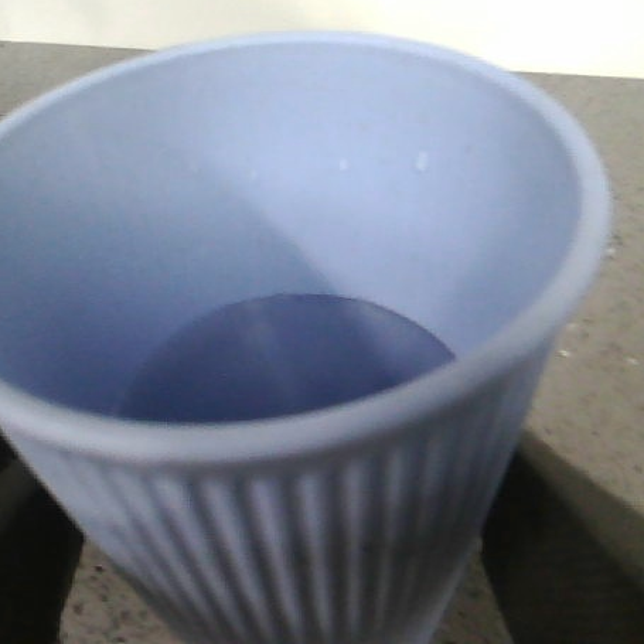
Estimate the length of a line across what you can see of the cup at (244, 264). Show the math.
Real size ≈ 8.4 cm
Edges: (113, 563), (346, 34)
Apparent size = √((346 - 113)² + (563 - 34)²) = 578 px
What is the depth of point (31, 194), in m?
0.102
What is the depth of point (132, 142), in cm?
11.2
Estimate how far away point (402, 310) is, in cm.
13.1
